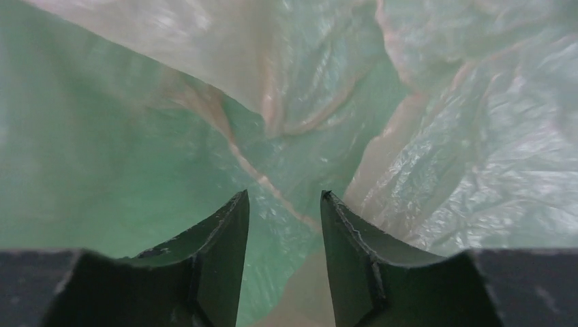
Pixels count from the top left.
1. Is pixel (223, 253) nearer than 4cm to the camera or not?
No.
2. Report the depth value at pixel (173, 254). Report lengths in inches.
The depth is 2.9in.
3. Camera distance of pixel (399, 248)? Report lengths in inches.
3.1in or so.
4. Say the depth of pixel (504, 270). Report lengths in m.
Approximately 0.032m.
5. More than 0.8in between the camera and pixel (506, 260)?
Yes.
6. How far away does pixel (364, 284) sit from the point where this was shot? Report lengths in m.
It's 0.062m away.
